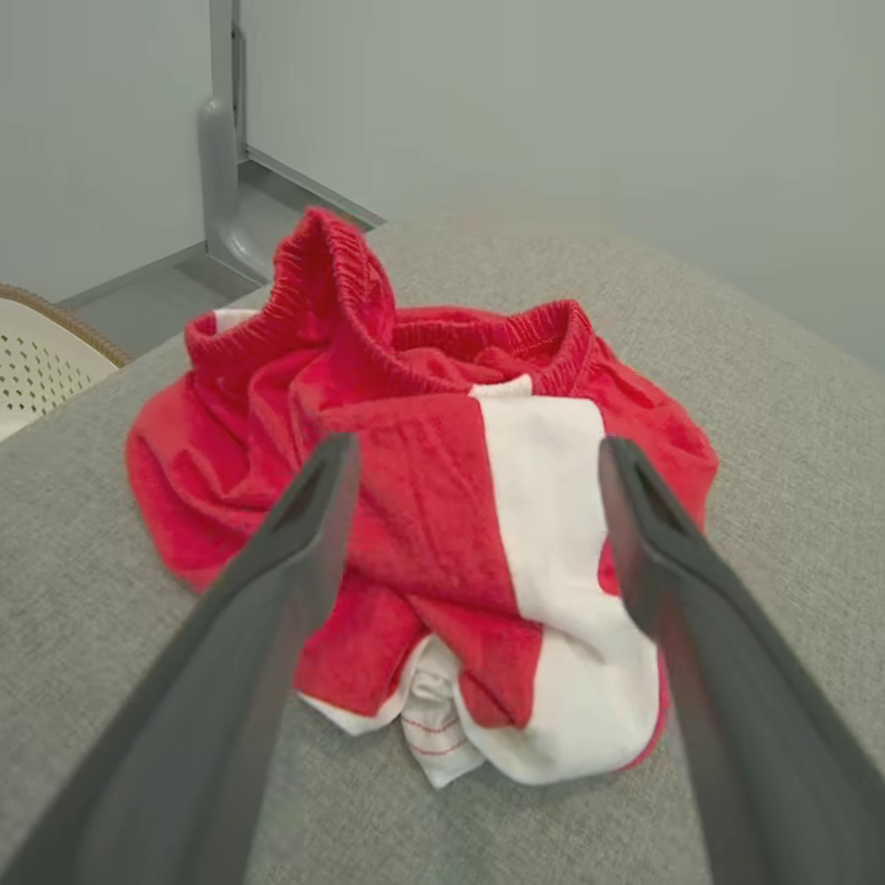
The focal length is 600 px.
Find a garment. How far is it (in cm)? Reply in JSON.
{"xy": [479, 643], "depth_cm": 14.8}
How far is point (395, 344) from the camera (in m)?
0.230
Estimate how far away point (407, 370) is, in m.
0.172
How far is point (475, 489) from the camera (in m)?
0.152
